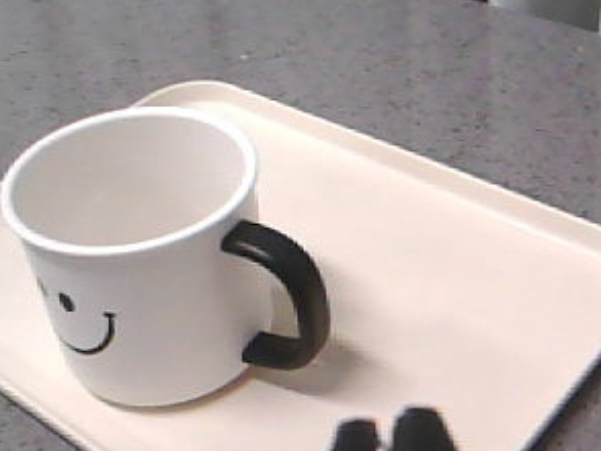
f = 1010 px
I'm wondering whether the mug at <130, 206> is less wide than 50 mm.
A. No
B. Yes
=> A. No
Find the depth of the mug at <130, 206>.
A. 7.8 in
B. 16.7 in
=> B. 16.7 in
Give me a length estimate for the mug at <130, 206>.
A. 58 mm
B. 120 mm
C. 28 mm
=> B. 120 mm
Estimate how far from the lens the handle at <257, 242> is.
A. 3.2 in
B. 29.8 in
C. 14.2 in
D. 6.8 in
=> C. 14.2 in
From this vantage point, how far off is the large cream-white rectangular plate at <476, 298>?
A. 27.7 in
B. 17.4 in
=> B. 17.4 in
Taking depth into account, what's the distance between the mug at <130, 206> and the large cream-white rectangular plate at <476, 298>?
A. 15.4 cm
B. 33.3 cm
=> A. 15.4 cm
